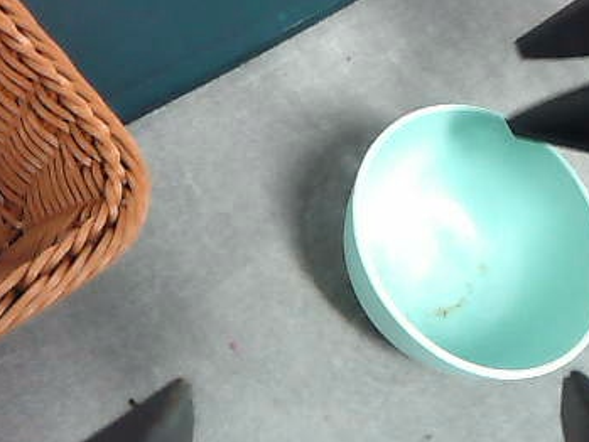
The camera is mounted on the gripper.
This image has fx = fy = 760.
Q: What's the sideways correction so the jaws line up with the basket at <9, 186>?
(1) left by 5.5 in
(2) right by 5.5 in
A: (1) left by 5.5 in
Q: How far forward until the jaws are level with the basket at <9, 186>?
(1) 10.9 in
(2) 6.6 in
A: (2) 6.6 in
